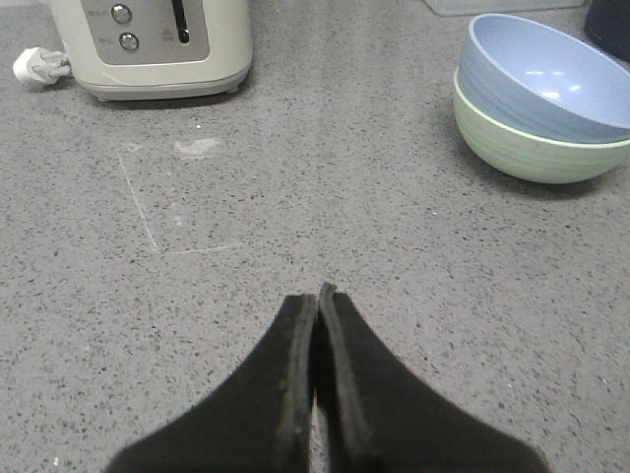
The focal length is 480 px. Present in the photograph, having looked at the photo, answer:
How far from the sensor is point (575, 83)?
36.0 cm

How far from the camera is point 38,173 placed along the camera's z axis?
0.349m

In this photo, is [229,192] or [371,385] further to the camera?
[229,192]

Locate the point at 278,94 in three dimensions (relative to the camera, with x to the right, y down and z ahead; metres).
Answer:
(-0.033, -0.107, 0.428)

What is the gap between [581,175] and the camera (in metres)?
0.311

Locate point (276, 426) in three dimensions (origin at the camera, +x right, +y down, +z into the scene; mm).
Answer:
(-5, 28, 65)

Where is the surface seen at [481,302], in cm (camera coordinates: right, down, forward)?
(9.4, 4.9, 27.3)

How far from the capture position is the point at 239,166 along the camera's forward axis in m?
0.357

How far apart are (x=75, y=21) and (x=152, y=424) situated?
284mm

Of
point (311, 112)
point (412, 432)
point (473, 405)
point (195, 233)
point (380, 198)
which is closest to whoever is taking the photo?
point (412, 432)

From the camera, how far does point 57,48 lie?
486mm

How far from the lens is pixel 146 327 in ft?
0.851

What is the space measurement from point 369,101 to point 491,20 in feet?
0.379

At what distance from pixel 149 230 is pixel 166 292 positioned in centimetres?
5.4

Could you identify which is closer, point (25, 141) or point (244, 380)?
point (244, 380)

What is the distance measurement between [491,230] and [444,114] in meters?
0.134

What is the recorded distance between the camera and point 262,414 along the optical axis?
68 mm

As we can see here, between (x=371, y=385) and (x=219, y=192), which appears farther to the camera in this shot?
(x=219, y=192)

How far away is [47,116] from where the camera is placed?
39.9 cm

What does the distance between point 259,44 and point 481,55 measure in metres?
0.269

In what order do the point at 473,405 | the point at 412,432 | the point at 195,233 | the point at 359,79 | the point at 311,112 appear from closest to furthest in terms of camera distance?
the point at 412,432 < the point at 473,405 < the point at 195,233 < the point at 311,112 < the point at 359,79

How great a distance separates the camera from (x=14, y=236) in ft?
1.004
